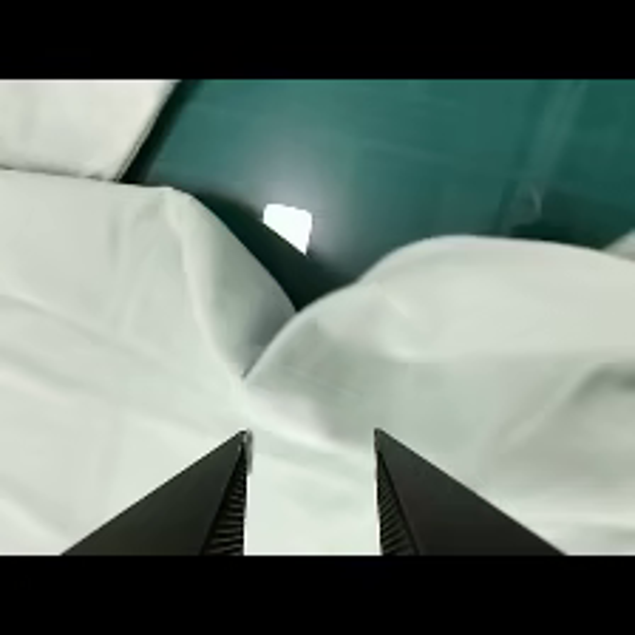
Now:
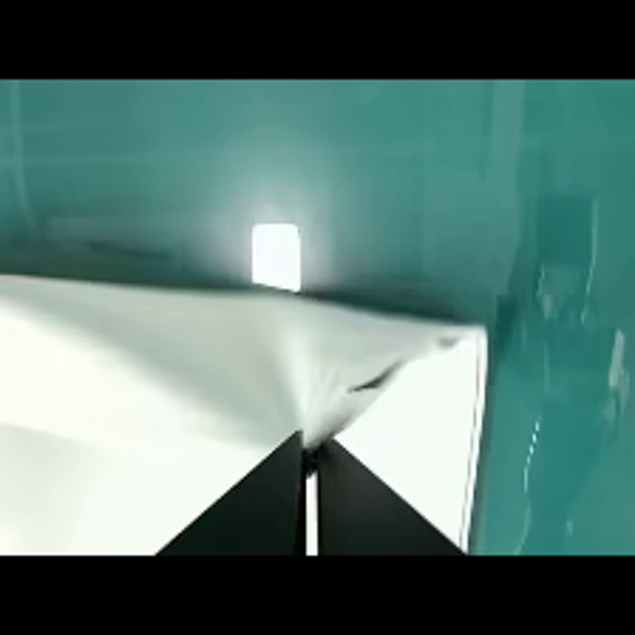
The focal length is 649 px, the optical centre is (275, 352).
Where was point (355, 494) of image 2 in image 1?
on the gripper
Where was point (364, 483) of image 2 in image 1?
on the gripper
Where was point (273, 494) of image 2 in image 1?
on the gripper
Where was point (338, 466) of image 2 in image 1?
on the gripper
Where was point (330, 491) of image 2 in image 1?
on the gripper
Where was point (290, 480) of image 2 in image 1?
on the gripper
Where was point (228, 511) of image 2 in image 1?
on the gripper
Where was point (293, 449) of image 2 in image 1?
on the gripper
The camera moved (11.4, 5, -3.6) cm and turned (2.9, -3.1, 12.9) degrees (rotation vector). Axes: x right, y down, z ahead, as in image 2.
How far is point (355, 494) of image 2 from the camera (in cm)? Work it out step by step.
Match in image 1: it moves with the camera, so can't triangulate
Estimated depth ~ 12.9 cm
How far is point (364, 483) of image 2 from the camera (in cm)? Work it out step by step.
Match in image 1: it moves with the camera, so can't triangulate
Estimated depth ~ 13.5 cm
